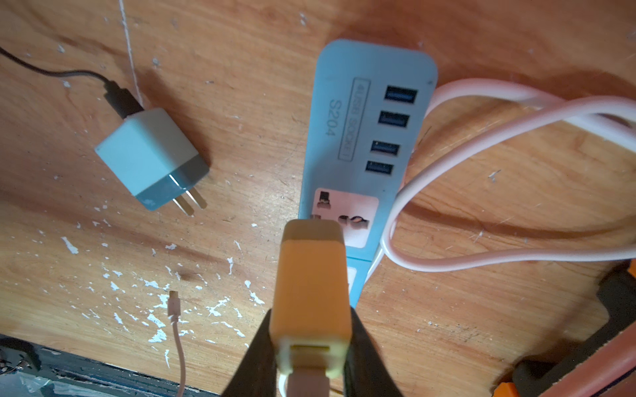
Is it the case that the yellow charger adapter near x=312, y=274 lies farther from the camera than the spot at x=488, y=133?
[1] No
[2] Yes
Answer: 1
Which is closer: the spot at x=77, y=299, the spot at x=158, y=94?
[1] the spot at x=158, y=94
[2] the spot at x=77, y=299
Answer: 1
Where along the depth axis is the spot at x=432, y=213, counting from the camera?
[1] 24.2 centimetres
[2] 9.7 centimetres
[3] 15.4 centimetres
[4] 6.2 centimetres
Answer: 3
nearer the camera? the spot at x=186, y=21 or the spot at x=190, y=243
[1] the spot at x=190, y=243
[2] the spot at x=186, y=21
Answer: 2
